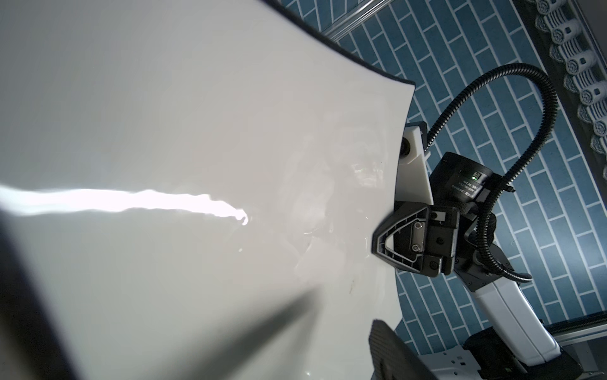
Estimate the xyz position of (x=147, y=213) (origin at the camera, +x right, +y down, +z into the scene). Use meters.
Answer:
(-0.032, 0.001, 0.046)

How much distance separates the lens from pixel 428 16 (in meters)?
0.602

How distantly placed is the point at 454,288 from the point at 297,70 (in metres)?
0.811

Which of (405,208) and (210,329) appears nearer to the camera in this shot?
(210,329)

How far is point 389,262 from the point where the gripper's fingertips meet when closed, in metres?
0.129

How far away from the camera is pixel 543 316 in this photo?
2.041ft

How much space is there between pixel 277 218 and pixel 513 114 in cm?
82.7

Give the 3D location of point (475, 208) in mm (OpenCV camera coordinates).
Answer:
(210, 1, 247)

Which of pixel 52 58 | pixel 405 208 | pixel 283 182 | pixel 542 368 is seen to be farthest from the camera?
pixel 542 368

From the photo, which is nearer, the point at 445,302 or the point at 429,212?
the point at 429,212

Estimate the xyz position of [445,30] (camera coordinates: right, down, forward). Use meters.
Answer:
(0.420, -0.462, 0.597)

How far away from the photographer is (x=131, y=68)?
0.136 feet

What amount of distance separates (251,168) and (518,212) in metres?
0.849

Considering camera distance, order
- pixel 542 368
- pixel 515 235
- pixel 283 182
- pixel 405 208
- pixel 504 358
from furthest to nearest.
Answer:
pixel 515 235 > pixel 504 358 > pixel 542 368 > pixel 405 208 > pixel 283 182

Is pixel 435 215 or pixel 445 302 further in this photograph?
pixel 445 302

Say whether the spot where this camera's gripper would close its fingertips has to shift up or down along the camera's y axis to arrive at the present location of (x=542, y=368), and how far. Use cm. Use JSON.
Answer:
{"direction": "down", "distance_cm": 16.4}

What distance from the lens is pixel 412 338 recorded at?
70.2cm

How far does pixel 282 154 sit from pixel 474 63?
81.0cm

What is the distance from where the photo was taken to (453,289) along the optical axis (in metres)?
0.653

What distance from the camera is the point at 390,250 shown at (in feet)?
0.606

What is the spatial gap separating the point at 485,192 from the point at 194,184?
0.994 ft

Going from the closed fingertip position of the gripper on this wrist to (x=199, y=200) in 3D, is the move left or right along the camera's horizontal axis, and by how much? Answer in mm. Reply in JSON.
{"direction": "left", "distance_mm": 22}

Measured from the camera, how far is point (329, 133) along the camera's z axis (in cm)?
8.0

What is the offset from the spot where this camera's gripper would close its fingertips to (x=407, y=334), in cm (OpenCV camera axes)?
(37.4, 34.0, 60.9)

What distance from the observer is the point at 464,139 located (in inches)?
24.15

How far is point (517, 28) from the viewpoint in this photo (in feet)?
1.841

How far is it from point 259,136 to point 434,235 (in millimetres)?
202
